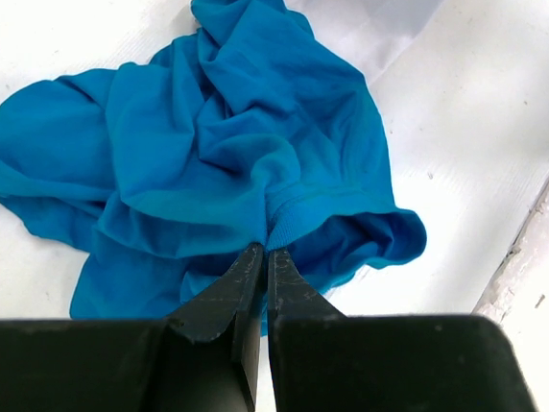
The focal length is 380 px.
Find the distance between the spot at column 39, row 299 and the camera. 12.2 inches.
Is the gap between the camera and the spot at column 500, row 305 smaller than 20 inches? Yes.
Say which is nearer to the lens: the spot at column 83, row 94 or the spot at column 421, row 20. The spot at column 83, row 94.
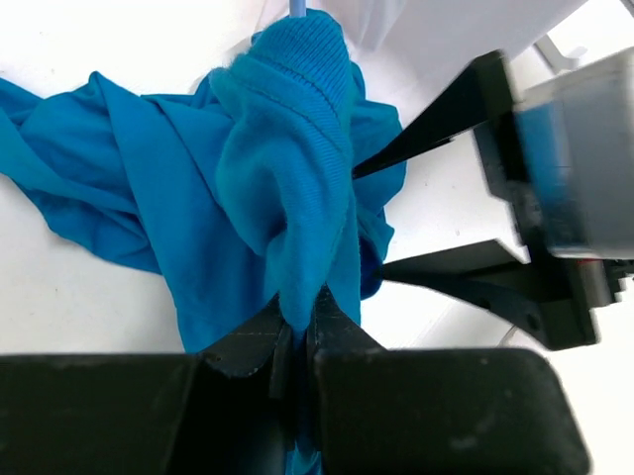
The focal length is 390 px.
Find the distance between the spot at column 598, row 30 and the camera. 20.8 inches.
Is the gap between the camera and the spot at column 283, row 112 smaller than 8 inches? Yes.
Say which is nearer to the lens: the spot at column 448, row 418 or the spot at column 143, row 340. The spot at column 448, row 418.
